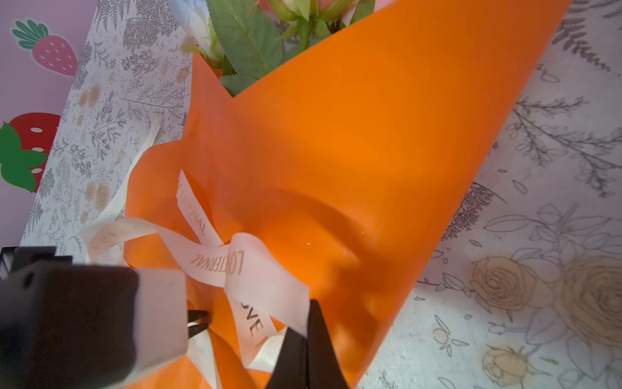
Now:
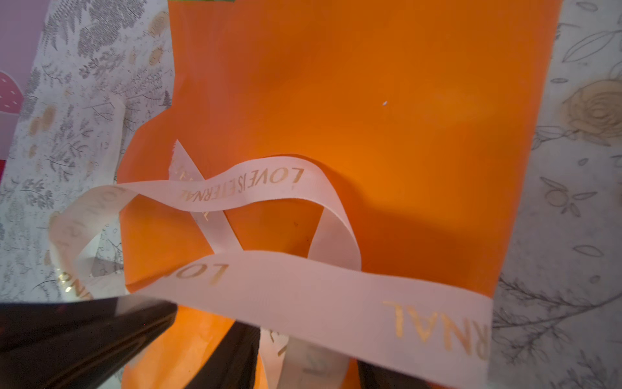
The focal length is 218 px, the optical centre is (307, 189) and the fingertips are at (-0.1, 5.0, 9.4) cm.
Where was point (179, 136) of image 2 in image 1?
[184, 167]
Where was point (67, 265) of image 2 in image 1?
[89, 257]
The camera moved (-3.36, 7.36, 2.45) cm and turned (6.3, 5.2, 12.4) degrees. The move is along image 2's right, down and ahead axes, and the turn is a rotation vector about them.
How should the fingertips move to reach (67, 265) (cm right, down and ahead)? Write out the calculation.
In image 1: (89, 257)
Lens distortion: small
Without the rotation = (89, 257) rotated by (-6.3, -5.2, -12.4) degrees = (57, 349)
Disparity in y = 349 - 265 = 84 px
Pixels from centre = 349 - 189 = 160 px
Depth = (focal length * move down - pixels from centre * move ahead) / disparity = (218 * 7.36 - 160 * 2.45) / 84 = (1604.48 - 392) / 84 = 1212.48 / 84 = 14.4 cm
Right of the camera ≈ -15.8 cm
Down from the camera ≈ 4.7 cm
Offset = (right, down, depth) - fingertips = (-15.8, 4.7, 14.4) - (-0.1, 5.0, 9.4) = (-15.7, -0.3, 5.0) cm
Would the fingertips close on that exact spot? no
